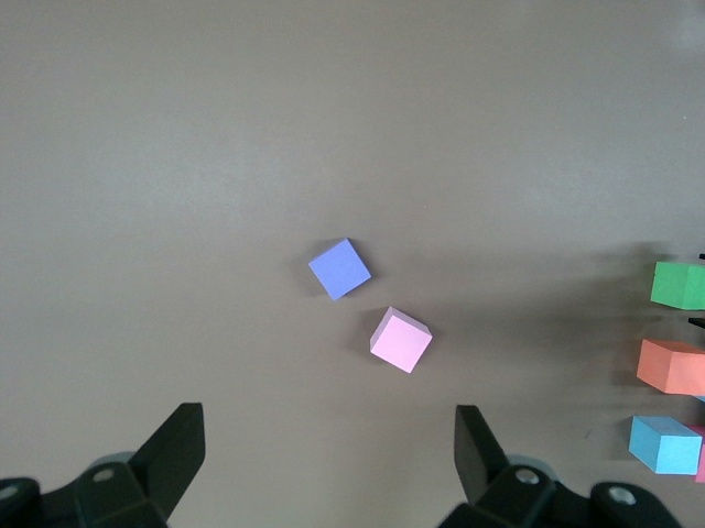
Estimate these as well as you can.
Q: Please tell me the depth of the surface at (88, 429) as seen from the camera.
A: Somewhere near 64.8 centimetres.
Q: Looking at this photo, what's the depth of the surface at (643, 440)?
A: It's 64.0 centimetres away.
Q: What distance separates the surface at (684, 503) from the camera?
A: The depth is 69.0 centimetres.
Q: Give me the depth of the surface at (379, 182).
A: The depth is 60.9 centimetres.
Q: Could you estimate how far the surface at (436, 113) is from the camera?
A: Depth: 59.8 centimetres.
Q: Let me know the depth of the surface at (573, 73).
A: It's 59.5 centimetres away.
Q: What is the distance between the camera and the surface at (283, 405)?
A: 65.0 centimetres from the camera.
